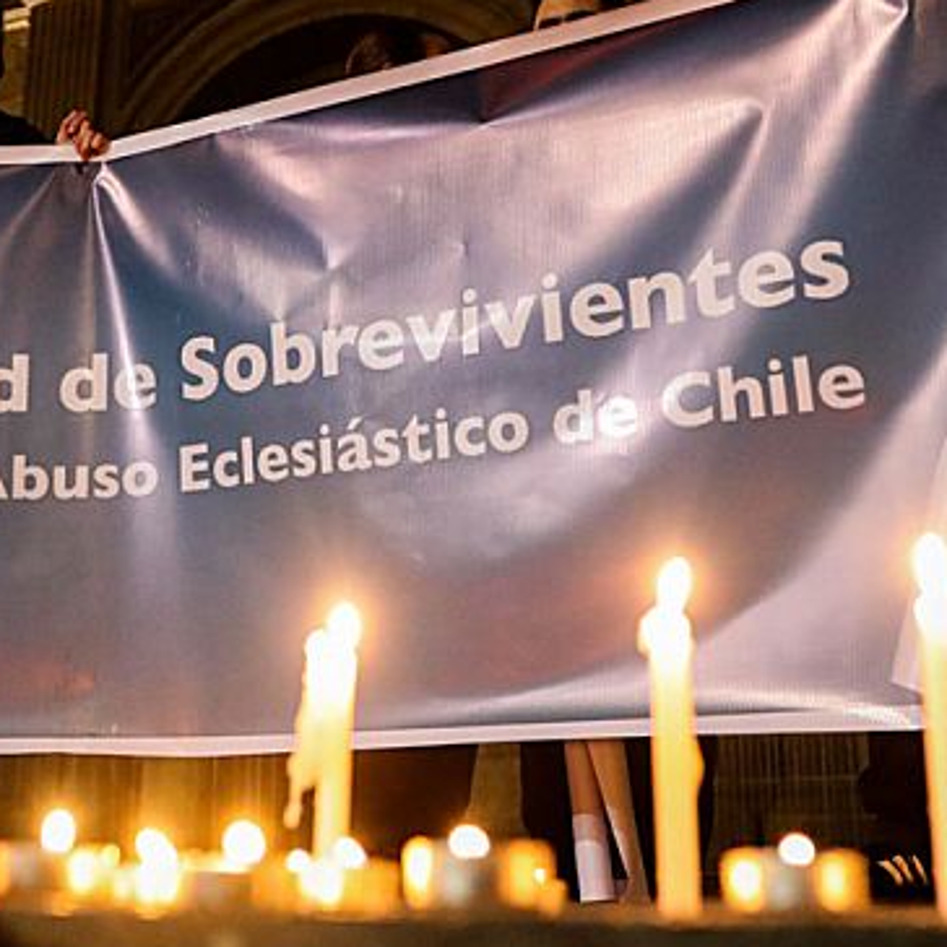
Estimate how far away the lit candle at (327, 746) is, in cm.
153.1
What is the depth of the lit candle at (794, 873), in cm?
108.7
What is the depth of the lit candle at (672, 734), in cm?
124.2
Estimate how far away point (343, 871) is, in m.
1.12
